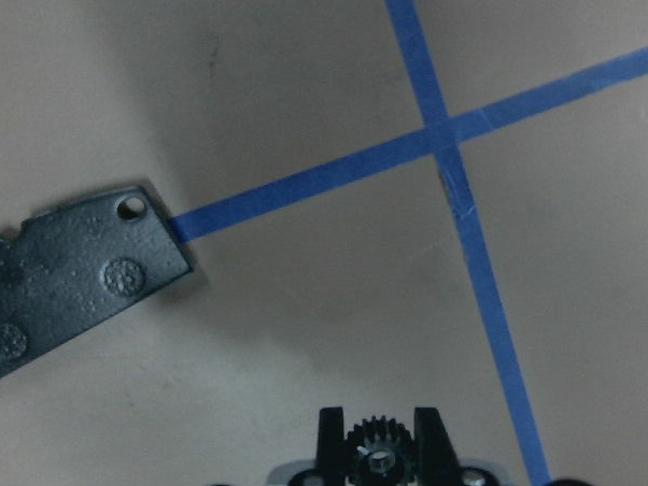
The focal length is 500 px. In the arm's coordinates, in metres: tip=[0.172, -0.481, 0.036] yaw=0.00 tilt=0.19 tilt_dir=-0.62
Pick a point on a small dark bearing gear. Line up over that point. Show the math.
Small dark bearing gear: pixel (380, 473)
Where the gripper would land: (378, 438)
Gap right in the picture ≈ -0.001 m
Gap up in the picture ≈ -0.009 m
Picture right, in the arm's axes = (cos(yaw), sin(yaw)) = (cos(0.00), sin(0.00)) = (1.000, 0.000)
Picture up, in the arm's axes = (-sin(yaw), cos(yaw)) = (0.000, 1.000)
Move = gap right * picture right + gap up * picture up = -0.001 * (1.000, 0.000) + (-0.009) * (0.000, 1.000) = (-0.001, -0.009) m
Goal = tip + move = (0.172, -0.481) + (-0.001, -0.009) = (0.171, -0.490) m
Distance to move = sqrt((-0.001)^2 + (-0.009)^2) = 0.009 m
Already lined up (within 0.02 m)? 0.009 < 0.02, so yes
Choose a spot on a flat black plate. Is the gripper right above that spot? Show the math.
Flat black plate: pixel (79, 275)
Where the gripper would land: (378, 438)
Gap right in the picture ≈ -0.094 m
Gap up in the picture ≈ 0.052 m
Picture right, in the arm's axes = (cos(yaw), sin(yaw)) = (cos(0.00), sin(0.00)) = (1.000, 0.000)
Picture up, in the arm's axes = (-sin(yaw), cos(yaw)) = (0.000, 1.000)
Move = gap right * picture right + gap up * picture up = -0.094 * (1.000, 0.000) + 0.052 * (0.000, 1.000) = (-0.094, 0.052) m
Goal = tip + move = (0.172, -0.481) + (-0.094, 0.052) = (0.078, -0.429) m
Distance to move = sqrt((-0.094)^2 + 0.052^2) = 0.107 m
Lined up (within 0.02 m)? 0.107 >= 0.02, so no
